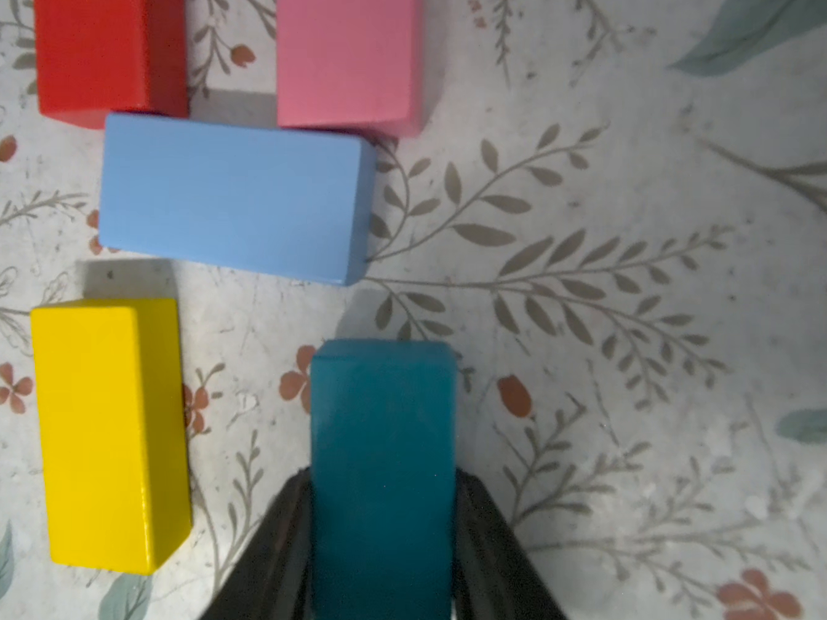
> If you start at the pink block near 347,9 and move toward the light blue block near 230,198 in the picture, do you go down or up? Return JSON.
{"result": "down"}
> If the robot picked up the light blue block near 230,198, which horizontal direction would it need to carry it to reach the red block near 103,9? Return JSON.
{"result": "left"}
> Holding the camera still, in which sideways direction must the yellow block near 110,433 be moved to be centred in the image? Return JSON.
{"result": "right"}
> Down or up in the picture: which way must the light blue block near 230,198 go to end up at the teal block near 379,406? Return JSON.
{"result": "down"}
> left or right: which way does the pink block near 347,9 go to reach the red block near 103,9? Return JSON.
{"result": "left"}
> Someone wants to drag the teal block near 379,406 to the yellow block near 110,433. Do they drag it right or left in the picture? Return JSON.
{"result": "left"}
> Up or down in the image: which way must the red block near 103,9 move to reach the teal block near 379,406? Return JSON.
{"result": "down"}
> Which way, up or down in the image, would the pink block near 347,9 have to slide to end up at the yellow block near 110,433? Return JSON.
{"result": "down"}
